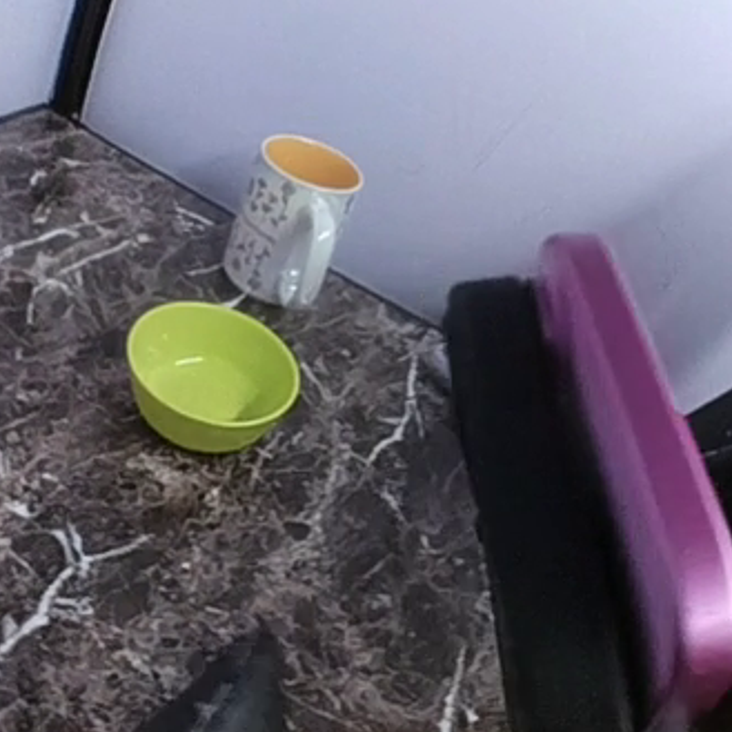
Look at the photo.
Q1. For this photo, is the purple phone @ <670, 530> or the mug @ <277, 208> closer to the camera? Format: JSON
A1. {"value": "purple phone"}

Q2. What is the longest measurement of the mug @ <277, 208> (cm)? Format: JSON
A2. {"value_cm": 13.9}

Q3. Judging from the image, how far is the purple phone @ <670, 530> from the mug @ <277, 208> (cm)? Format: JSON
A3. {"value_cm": 53.3}

